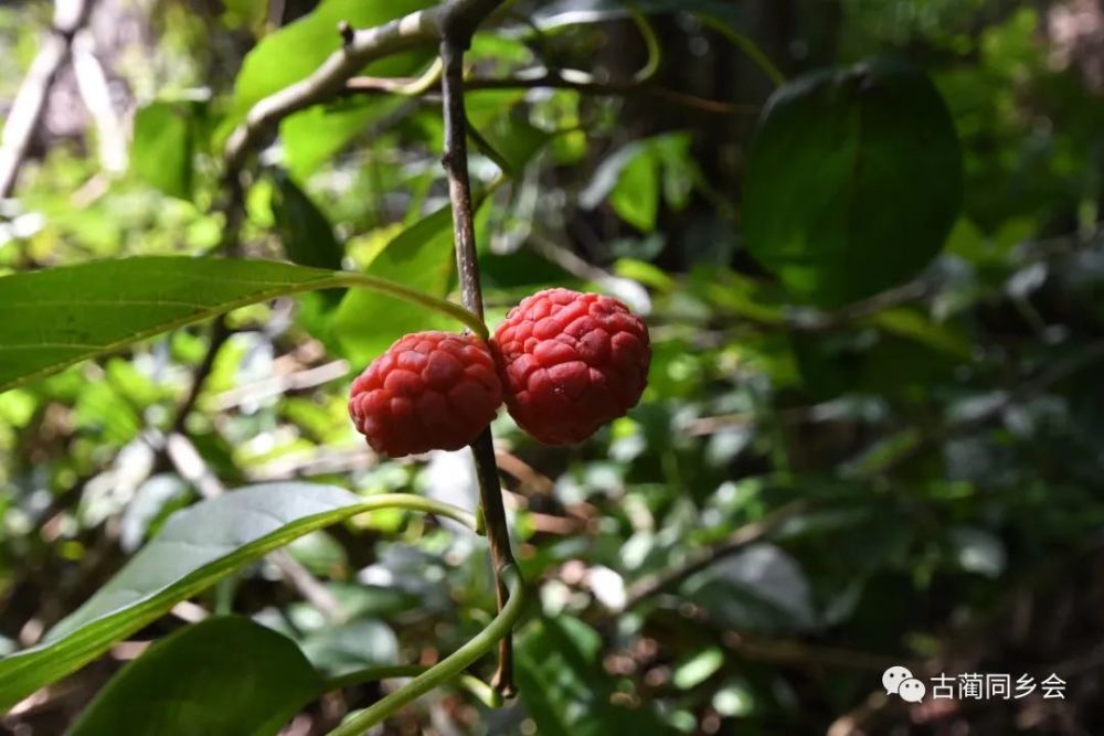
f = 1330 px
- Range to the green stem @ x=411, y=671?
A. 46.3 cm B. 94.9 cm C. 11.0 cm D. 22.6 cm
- D
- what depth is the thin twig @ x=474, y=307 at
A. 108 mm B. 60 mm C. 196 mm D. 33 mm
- C
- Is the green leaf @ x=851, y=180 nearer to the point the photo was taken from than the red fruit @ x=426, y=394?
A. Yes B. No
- B
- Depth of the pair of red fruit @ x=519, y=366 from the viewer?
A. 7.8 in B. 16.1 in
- A
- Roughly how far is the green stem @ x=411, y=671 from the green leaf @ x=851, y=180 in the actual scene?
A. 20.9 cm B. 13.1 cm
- B
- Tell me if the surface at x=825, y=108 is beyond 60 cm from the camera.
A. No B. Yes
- A
